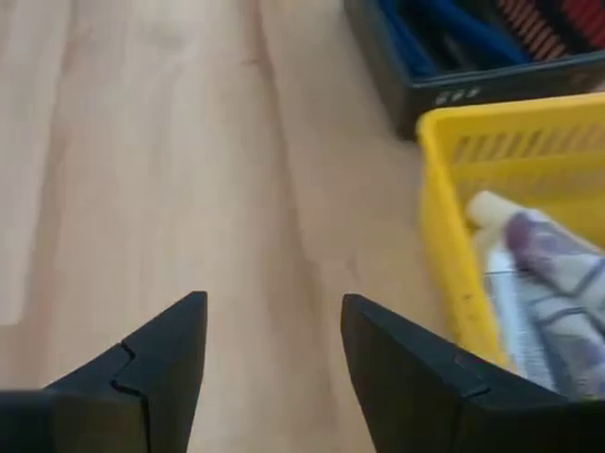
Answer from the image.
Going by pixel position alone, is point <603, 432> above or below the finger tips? Below
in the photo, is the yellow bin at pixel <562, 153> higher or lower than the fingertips Higher
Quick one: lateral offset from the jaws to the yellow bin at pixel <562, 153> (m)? Right: 0.123 metres
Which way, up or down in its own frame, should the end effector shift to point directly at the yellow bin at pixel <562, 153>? Up
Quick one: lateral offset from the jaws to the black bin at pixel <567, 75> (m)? Right: 0.128 metres
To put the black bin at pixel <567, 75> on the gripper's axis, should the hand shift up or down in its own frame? Up
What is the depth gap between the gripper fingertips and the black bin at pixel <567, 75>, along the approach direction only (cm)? 9.6 centimetres
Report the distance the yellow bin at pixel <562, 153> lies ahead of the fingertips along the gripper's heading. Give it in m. 0.080 metres
